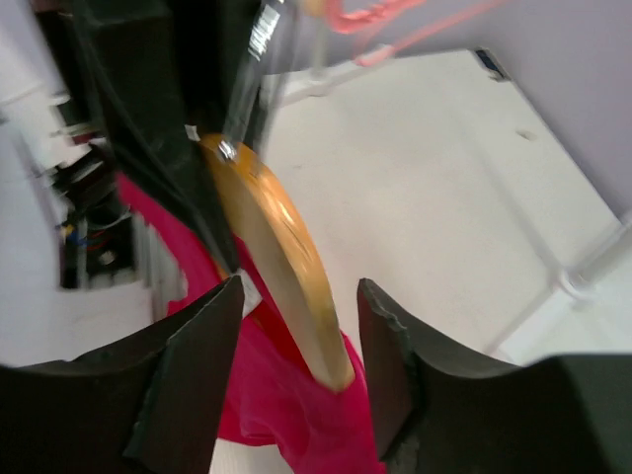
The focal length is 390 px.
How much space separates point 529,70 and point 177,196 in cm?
83.0

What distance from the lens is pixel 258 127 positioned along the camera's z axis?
151mm

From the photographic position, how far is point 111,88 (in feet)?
0.368

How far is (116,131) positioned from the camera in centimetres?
15.2

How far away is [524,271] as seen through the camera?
22.67 inches

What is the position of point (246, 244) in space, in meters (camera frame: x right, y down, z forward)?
(-0.029, 0.001, 0.162)

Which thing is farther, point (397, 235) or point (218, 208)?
point (397, 235)

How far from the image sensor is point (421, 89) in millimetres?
775

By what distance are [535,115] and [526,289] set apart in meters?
0.391

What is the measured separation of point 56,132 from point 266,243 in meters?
0.424

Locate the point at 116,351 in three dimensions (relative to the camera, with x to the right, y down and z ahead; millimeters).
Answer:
(-41, 22, 78)

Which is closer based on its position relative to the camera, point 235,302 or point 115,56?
point 115,56

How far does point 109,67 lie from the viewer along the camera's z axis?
0.350 feet

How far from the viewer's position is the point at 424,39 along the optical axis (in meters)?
0.844

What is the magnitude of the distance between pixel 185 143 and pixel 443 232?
0.528m

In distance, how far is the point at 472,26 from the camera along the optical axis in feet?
2.774

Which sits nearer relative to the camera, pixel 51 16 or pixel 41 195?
pixel 51 16

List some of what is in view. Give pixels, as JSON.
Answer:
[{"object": "t-shirt", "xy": [286, 415]}, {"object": "hanger", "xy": [281, 267]}]
